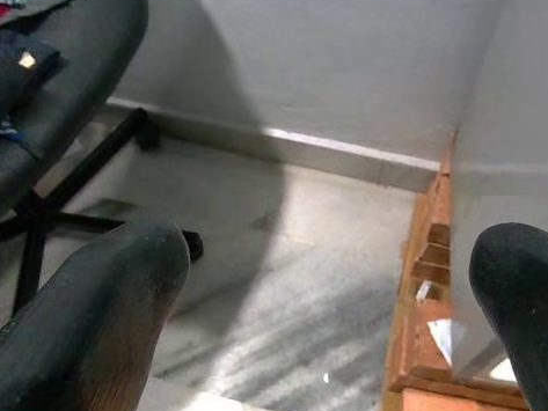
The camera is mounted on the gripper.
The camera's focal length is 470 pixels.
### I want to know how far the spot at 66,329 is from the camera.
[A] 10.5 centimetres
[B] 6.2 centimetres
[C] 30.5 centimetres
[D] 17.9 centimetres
[B] 6.2 centimetres

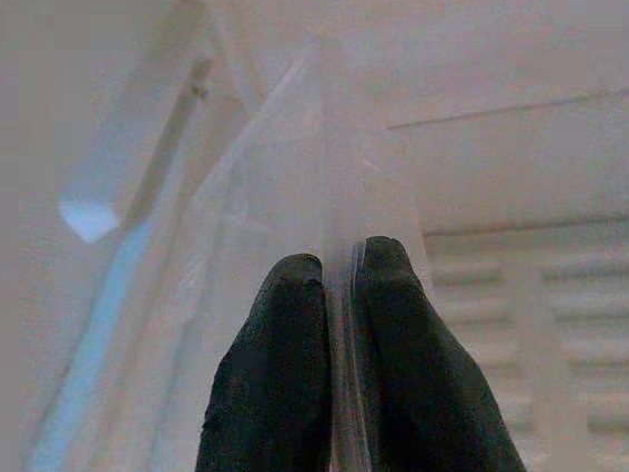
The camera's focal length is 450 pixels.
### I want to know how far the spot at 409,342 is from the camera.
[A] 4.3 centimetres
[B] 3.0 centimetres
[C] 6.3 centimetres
[C] 6.3 centimetres

